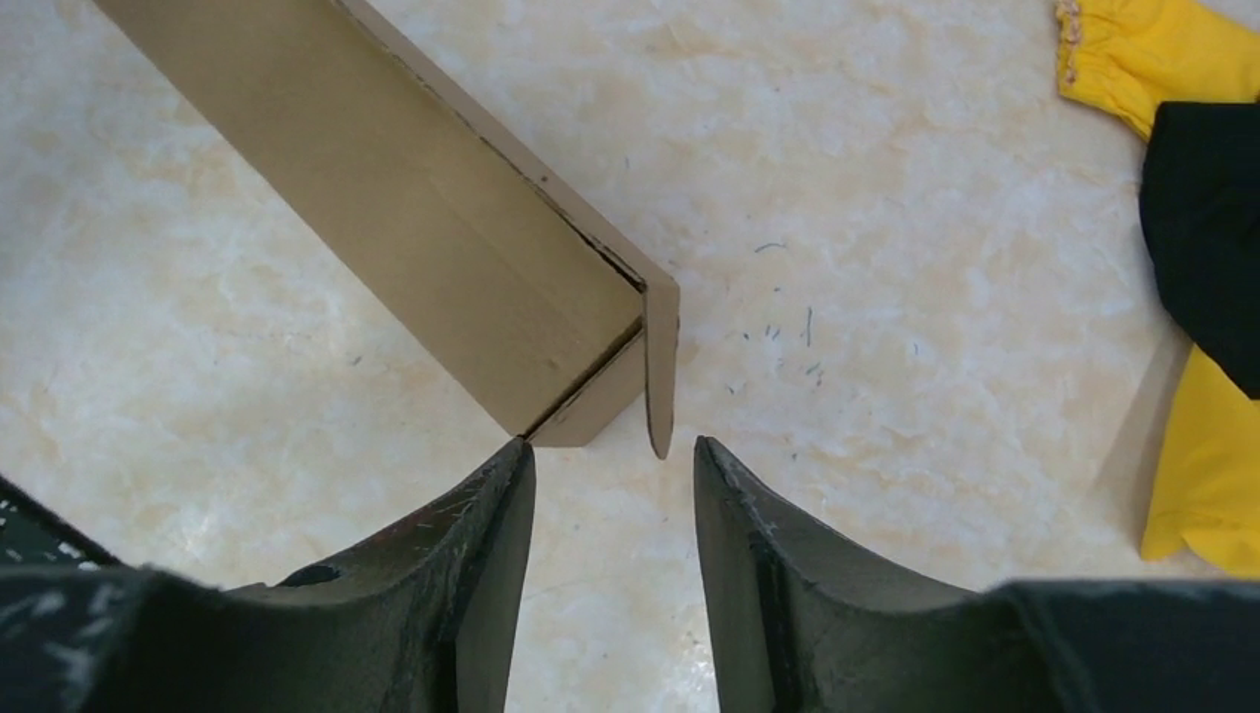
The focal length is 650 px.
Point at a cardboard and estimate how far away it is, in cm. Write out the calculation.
Pixel: (501, 268)
Endpoints: (346, 262), (491, 117)
Size in the image = sqrt((491 - 346)^2 + (262 - 117)^2) = 205 px
True size: about 6.6 cm
Distance from the camera = focal length * true size / size in the image = 650 * 6.6 / 205 = 20.9 cm
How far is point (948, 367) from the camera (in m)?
0.388
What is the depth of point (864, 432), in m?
0.381
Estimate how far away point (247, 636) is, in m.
0.040
